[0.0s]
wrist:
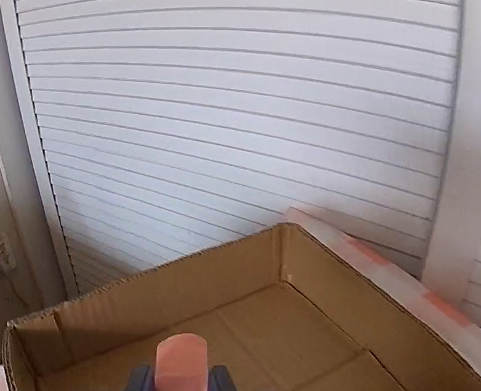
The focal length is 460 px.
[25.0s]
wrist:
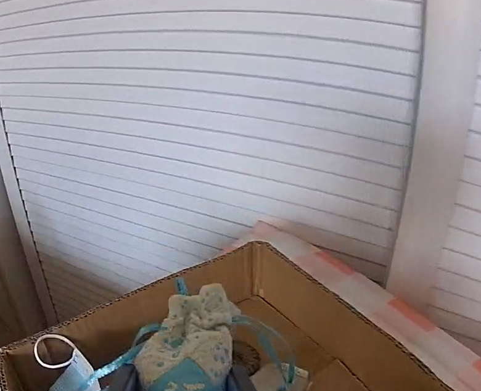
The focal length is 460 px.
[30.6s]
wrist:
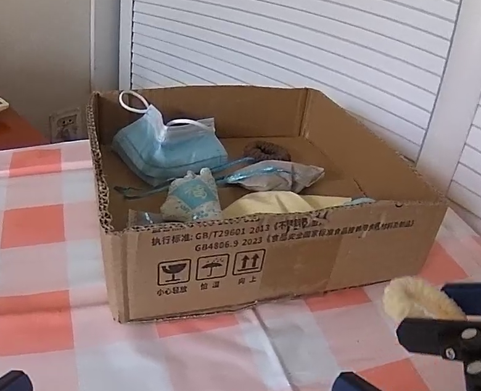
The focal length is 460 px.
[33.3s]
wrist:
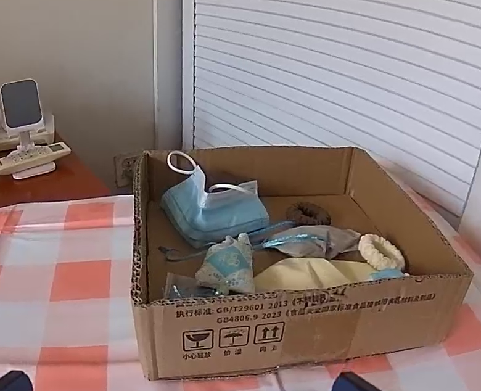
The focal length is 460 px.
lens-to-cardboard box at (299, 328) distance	30.3 cm
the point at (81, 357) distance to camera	32.0 cm
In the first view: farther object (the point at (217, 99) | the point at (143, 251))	the point at (143, 251)
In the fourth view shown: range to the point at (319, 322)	30.3 cm
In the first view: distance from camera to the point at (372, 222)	50.8 cm
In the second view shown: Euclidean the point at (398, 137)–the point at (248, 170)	19.3 cm
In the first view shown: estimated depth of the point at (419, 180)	45.5 cm
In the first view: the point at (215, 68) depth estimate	54.6 cm
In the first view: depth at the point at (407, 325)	29.3 cm
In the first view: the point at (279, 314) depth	38.3 cm
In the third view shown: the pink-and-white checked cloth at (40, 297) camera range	29.5 cm
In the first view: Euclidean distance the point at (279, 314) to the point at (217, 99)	29.2 cm
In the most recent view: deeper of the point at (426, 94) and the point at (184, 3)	the point at (184, 3)
